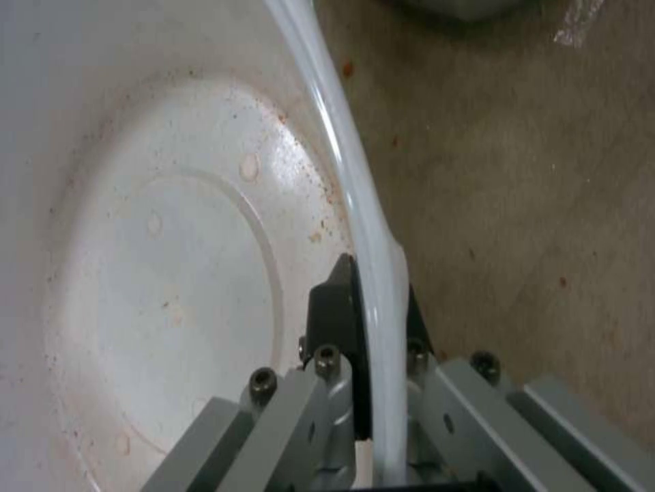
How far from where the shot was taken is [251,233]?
0.615ft

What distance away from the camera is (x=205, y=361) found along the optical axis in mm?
192

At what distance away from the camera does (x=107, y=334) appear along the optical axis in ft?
0.66

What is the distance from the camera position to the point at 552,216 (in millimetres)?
598

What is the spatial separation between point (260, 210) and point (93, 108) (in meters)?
0.11

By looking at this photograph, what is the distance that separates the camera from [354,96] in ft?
2.25

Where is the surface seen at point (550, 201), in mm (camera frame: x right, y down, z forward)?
(403, -60, 597)

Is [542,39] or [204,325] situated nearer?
[204,325]

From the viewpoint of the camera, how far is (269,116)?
18.0 cm

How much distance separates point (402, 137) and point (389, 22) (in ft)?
0.55

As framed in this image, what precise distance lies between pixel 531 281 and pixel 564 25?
337 mm

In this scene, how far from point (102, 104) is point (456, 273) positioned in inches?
24.49

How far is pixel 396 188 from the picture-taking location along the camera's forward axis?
0.68 metres

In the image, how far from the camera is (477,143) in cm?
62.5

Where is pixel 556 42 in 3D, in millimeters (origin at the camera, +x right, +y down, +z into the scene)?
(396, -262, 569)

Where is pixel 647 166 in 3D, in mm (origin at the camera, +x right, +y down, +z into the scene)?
(531, -98, 548)

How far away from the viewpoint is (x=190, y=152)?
0.19m

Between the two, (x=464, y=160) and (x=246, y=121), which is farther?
(x=464, y=160)

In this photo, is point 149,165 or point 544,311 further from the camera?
point 544,311

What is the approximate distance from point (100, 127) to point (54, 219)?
0.05m

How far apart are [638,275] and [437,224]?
1.110 ft
